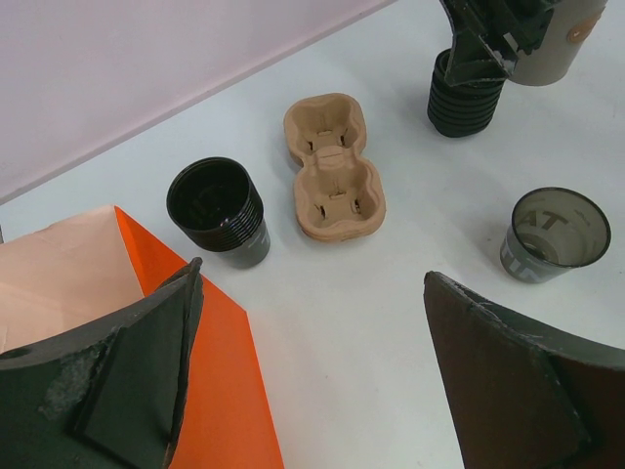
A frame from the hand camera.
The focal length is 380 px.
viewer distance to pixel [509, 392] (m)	0.084
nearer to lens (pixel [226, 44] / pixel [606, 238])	pixel [606, 238]
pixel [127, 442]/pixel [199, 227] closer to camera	pixel [127, 442]
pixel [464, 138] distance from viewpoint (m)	0.538
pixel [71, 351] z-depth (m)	0.076
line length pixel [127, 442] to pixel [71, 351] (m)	0.031
